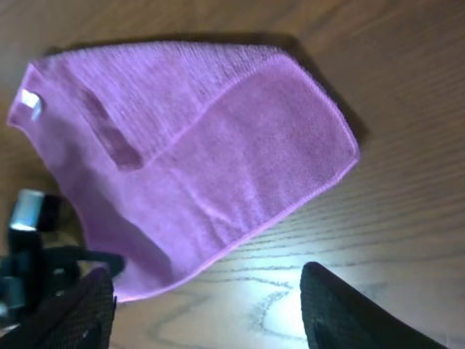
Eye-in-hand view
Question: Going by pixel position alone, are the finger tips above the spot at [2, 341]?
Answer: yes

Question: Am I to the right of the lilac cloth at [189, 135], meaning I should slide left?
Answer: yes

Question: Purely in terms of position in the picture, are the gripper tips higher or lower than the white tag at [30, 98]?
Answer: lower

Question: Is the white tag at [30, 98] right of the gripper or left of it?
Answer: left

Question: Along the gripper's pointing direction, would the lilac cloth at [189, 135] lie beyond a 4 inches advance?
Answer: yes

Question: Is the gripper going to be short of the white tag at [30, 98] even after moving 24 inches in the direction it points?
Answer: no

